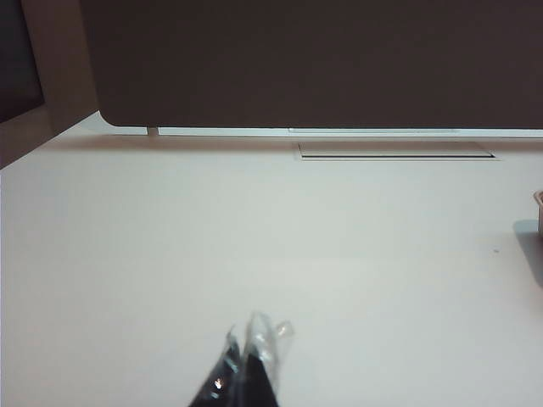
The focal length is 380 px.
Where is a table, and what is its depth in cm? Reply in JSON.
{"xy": [255, 220], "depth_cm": 50.2}
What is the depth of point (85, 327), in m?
0.330
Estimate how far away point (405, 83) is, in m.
0.783
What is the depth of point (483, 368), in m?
0.297
